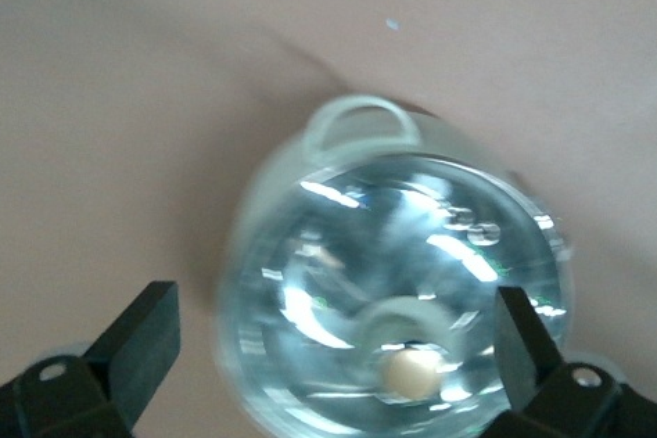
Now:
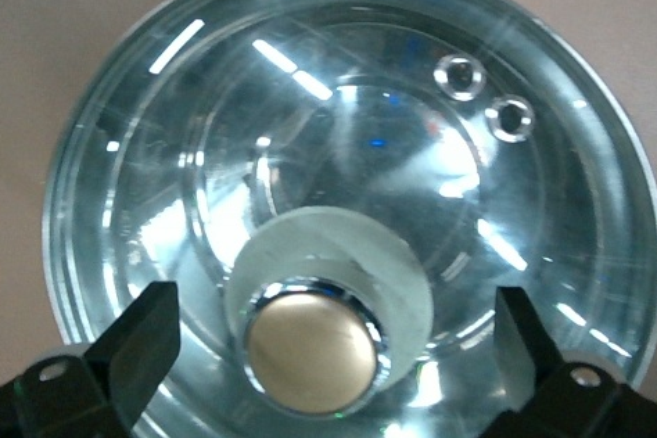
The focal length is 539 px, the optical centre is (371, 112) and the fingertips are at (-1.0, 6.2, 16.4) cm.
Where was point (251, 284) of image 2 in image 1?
[367, 349]
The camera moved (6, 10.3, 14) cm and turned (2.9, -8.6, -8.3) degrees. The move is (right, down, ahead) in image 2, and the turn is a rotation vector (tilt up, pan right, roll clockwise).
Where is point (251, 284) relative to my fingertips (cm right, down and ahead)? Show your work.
In image 1: (367, 349)
Lens distortion: small
Without the rotation = (367, 349) rotated by (-2.9, 8.6, 8.3) degrees = (412, 386)
Shift in x = 412 − 251 = 161 px
Pixels from centre = 412 − 371 = 41 px
Depth = (focal length × move right − pixels from centre × move ahead) ÷ shift = (539 × 6 − 41 × 14) ÷ 161 = (3234 − 574) ÷ 161 = 2660 ÷ 161 = 16.5 cm
Right of the camera = (x − centre x) × depth ÷ focal length = (251 − 371) × 16.5 ÷ 539 = -3.7 cm
Down from the camera = (y − centre y) × depth ÷ focal length = (284 − 112) × 16.5 ÷ 539 = 5.3 cm
From the fingertips = (right, down, depth) − fingertips = (-3.7, 5.3, 16.5) − (-1.0, 6.2, 16.4) = (-2.7, -0.9, 0.1) cm
Between the fingers? maybe
